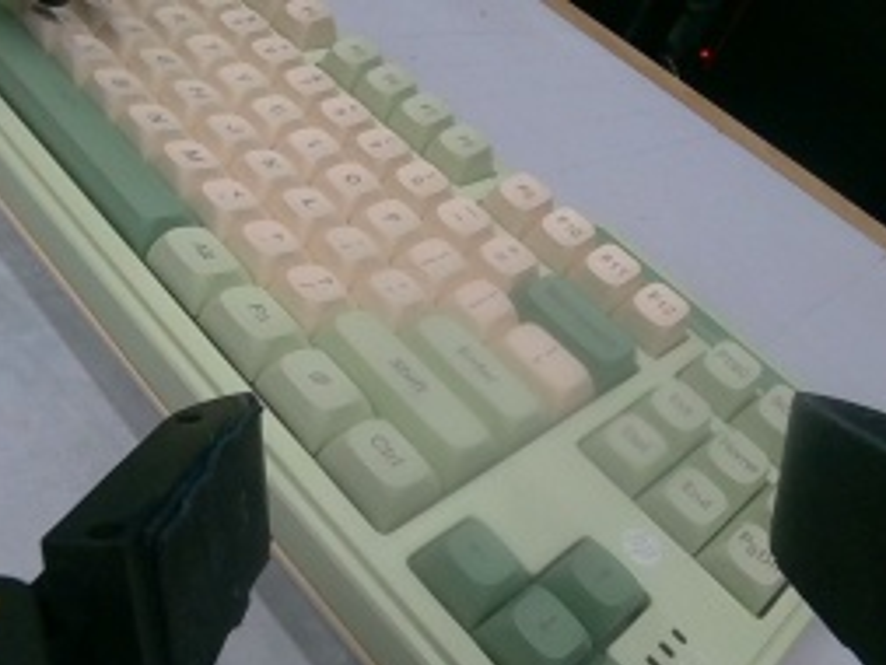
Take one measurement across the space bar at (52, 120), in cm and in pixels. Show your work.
Actual size ≈ 1.7 cm
Opposite edges: (35, 135), (83, 94)
Apparent size = sqrt((83 - 35)^2 + (135 - 94)^2) = 63 px
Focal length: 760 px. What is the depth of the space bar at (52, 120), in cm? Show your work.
Distance from the camera = focal length * actual size / apparent size = 760 * 1.7 / 63 = 20.5 cm
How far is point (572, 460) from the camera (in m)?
0.184
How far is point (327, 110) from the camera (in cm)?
23.9
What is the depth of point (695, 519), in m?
0.177
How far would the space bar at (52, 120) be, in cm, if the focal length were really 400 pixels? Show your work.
Distance from the camera = focal length * actual size / apparent size = 400 * 1.7 / 63 = 10.8 cm
